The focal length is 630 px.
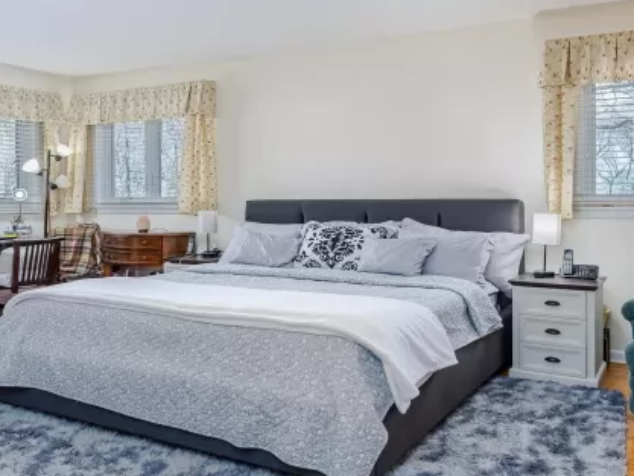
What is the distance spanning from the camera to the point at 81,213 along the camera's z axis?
669cm

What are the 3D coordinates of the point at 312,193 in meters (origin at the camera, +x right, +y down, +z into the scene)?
(-0.04, -0.38, 5.47)

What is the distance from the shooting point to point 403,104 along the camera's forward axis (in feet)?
16.4

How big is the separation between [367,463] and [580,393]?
1875mm

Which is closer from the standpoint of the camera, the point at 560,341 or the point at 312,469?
the point at 312,469

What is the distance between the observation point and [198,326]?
111 inches

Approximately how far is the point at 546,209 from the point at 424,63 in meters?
1.46

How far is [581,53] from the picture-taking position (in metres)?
4.26

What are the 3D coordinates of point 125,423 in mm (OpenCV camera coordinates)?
(-891, 859, 2977)

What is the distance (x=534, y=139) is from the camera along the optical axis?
449cm

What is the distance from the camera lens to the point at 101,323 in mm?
3085

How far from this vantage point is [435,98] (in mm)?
4841

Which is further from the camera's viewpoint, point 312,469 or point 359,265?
point 359,265

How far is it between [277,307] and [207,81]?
11.7 ft

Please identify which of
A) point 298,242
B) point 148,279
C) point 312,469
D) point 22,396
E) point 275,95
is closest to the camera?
point 312,469

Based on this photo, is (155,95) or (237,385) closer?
(237,385)

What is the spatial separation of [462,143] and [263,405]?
115 inches

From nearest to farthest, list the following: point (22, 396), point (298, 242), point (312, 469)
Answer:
point (312, 469) < point (22, 396) < point (298, 242)

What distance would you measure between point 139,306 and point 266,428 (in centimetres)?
93

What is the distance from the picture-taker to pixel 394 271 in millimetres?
4093

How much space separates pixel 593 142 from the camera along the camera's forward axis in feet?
14.4

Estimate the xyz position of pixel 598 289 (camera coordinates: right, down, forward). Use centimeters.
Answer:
(168, 31, 381)

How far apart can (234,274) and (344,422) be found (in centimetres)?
209
